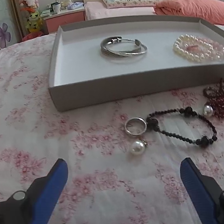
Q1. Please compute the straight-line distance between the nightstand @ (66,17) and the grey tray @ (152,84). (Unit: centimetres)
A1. 185.4 centimetres

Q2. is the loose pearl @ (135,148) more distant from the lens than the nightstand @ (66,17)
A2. No

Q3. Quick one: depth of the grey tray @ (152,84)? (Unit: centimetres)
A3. 17.9 centimetres

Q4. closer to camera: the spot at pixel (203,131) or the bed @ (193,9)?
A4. The spot at pixel (203,131)

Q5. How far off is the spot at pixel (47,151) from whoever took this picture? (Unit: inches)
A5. 5.9 inches

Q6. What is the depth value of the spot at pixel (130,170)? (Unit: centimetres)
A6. 13.2 centimetres

